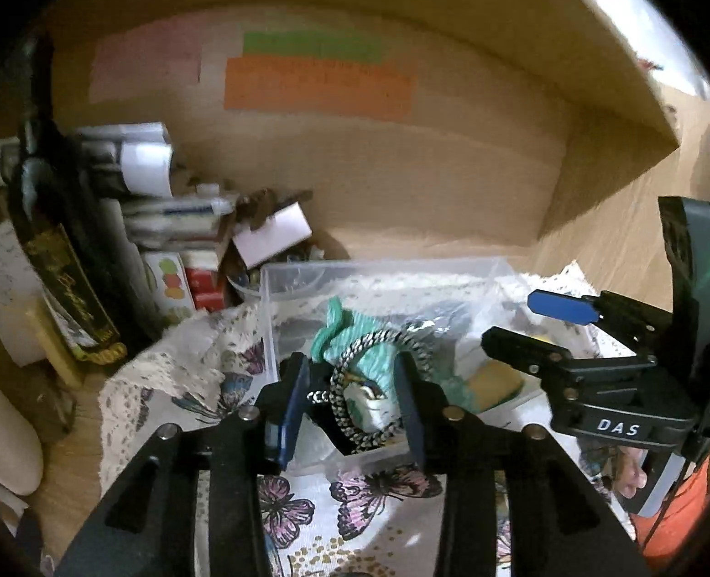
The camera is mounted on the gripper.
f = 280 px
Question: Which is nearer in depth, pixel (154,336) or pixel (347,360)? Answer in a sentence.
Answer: It's pixel (347,360).

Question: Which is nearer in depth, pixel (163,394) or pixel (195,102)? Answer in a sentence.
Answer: It's pixel (163,394).

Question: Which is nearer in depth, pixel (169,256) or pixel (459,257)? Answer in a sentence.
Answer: It's pixel (169,256).

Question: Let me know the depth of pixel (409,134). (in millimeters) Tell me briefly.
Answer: 295mm from the camera.

